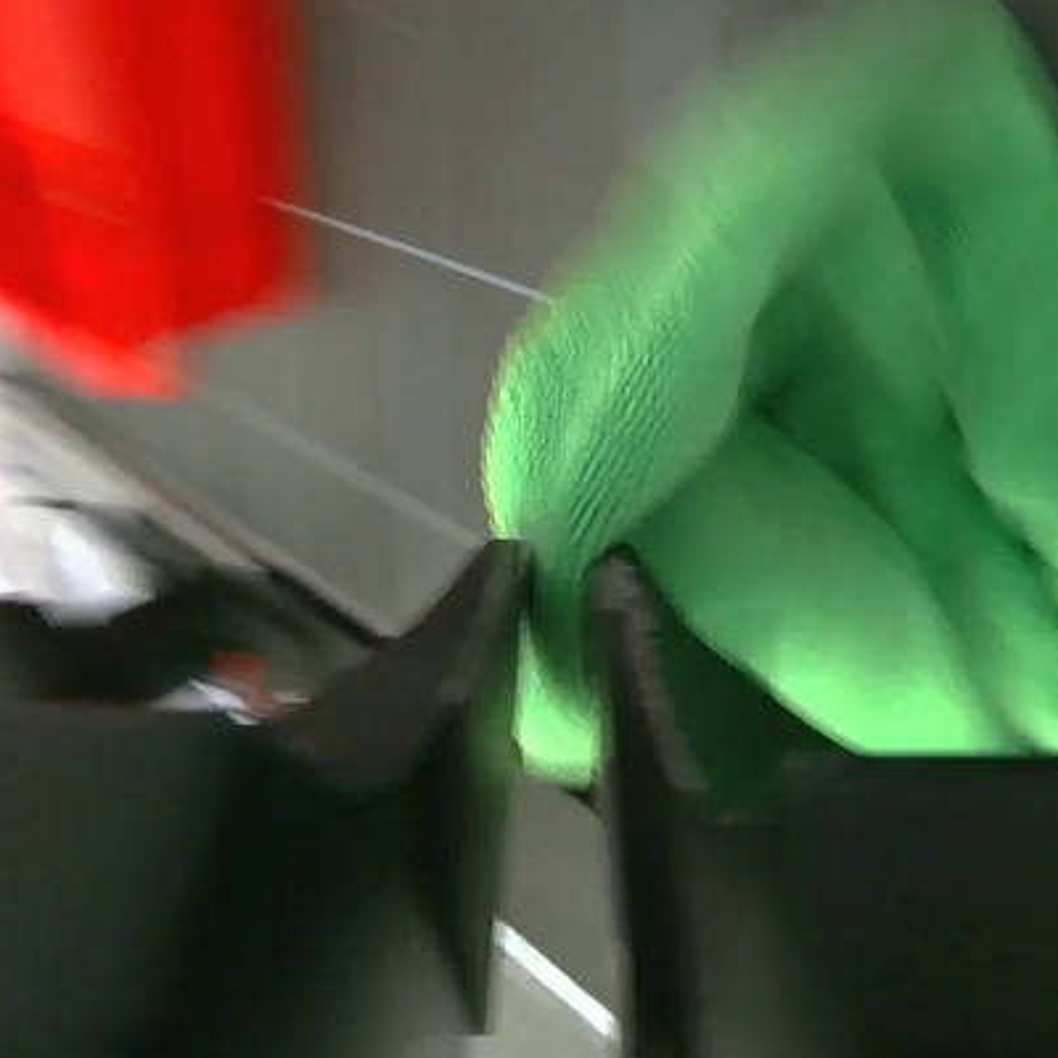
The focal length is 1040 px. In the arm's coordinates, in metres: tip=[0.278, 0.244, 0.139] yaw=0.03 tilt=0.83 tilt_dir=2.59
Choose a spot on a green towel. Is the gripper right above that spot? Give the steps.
Green towel: at (818, 379)
Where the gripper would land: (822, 404)
Offset right in the picture ~ -0.001 m
Offset up in the picture ~ 0.004 m
Picture right, in the arm's axes = (cos(yaw), sin(yaw)) = (cos(0.03), sin(0.03)) = (1.000, 0.030)
Picture up, in the arm's axes = (-sin(yaw), cos(yaw)) = (-0.030, 1.000)
Move = offset right * picture right + offset up * picture up = -0.001 * (1.000, 0.030) + 0.004 * (-0.030, 1.000) = (-0.001, 0.004) m
Goal = tip + move = (0.278, 0.244) + (-0.001, 0.004) = (0.277, 0.248) m
Distance to move = sqrt((-0.001)**2 + 0.004**2) = 0.004 m
Lined up (within 0.02 m)? 0.004 < 0.02, so yes
